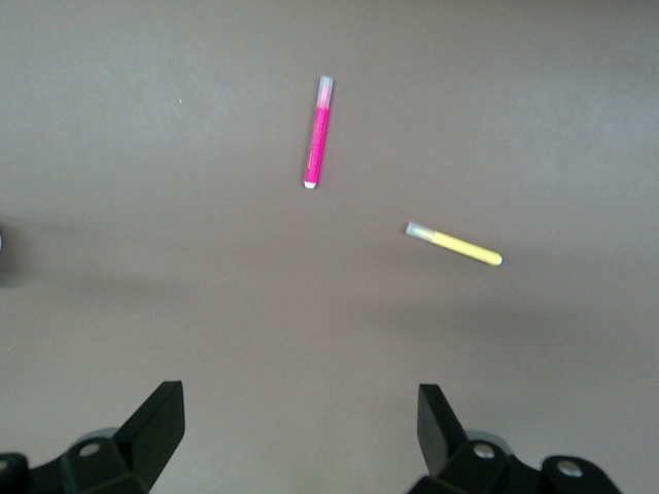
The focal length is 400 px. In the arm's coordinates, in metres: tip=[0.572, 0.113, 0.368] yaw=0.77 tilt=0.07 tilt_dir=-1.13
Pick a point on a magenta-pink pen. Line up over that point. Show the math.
Magenta-pink pen: pixel (321, 115)
Spot straight below the gripper: (327, 241)
Error right in the picture ≈ -0.005 m
Error up in the picture ≈ 0.160 m
Picture right, in the arm's axes = (cos(yaw), sin(yaw)) = (cos(0.77), sin(0.77)) = (0.718, 0.696)
Picture up, in the arm's axes = (-sin(yaw), cos(yaw)) = (-0.696, 0.718)
Move = error right × picture right + error up × picture up = -0.005 × (0.718, 0.696) + 0.160 × (-0.696, 0.718) = (-0.115, 0.111) m
Goal = tip + move = (0.572, 0.113) + (-0.115, 0.111) = (0.457, 0.224) m
Distance to move = √((-0.115)² + 0.111²) = 0.160 m
Lined up to begin with (within 0.02 m)? 0.160 ≥ 0.02, so no
